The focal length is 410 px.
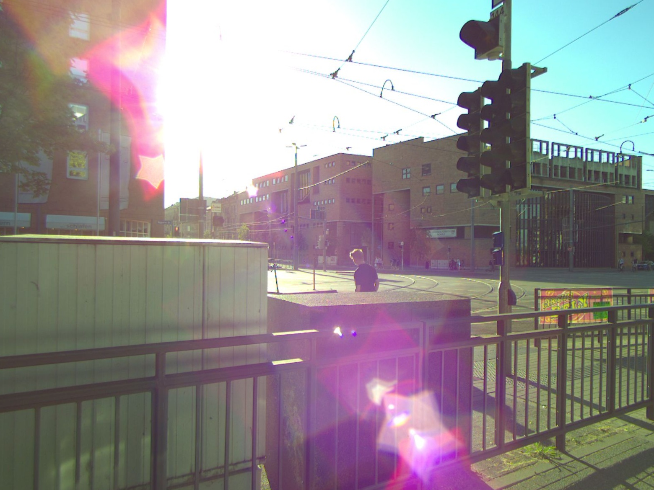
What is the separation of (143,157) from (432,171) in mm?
51578

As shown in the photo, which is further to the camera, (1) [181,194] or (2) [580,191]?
(2) [580,191]

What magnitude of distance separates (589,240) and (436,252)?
25.1 m

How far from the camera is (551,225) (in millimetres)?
67448

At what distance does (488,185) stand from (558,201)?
7192 centimetres

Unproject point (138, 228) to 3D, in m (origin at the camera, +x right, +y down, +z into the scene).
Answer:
(-13.20, -1.11, 28.10)

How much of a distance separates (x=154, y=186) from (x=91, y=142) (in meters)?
14.9

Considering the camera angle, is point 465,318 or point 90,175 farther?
point 90,175

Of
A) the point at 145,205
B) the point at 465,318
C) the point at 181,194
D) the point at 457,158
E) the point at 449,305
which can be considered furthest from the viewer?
the point at 181,194

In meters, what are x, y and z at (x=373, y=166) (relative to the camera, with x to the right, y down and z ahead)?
(8.56, -14.00, 77.99)

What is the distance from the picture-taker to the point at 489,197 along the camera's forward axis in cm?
536

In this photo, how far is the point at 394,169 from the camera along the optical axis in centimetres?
7431

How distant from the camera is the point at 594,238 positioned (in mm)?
70864

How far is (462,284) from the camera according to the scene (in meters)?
22.0

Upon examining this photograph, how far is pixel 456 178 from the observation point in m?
5.43

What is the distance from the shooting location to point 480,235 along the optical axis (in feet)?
210

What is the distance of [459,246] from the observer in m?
65.2

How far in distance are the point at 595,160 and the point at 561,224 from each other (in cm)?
2287

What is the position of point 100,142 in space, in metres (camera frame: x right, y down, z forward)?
(-7.28, -3.16, 12.87)

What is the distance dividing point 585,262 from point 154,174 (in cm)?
6851

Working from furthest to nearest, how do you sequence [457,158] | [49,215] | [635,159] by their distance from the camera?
[635,159] → [49,215] → [457,158]

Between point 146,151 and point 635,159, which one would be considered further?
point 635,159

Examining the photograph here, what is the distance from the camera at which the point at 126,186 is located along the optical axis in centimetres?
2150
